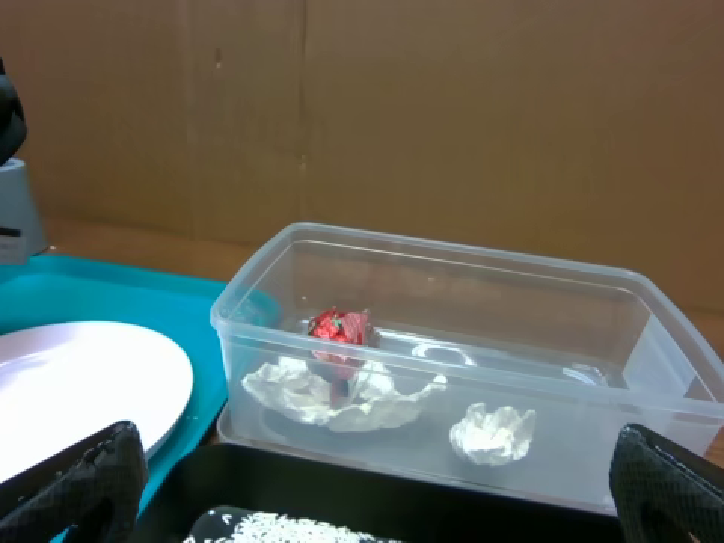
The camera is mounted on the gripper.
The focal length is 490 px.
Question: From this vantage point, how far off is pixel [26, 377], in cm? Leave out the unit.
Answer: 37.1

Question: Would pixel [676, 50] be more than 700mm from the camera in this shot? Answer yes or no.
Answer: No.

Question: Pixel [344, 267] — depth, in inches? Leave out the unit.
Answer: 17.8

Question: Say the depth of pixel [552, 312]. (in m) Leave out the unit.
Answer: 0.435

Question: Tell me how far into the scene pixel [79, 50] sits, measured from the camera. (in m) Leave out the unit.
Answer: 0.590

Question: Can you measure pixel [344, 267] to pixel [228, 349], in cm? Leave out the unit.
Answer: 16.9

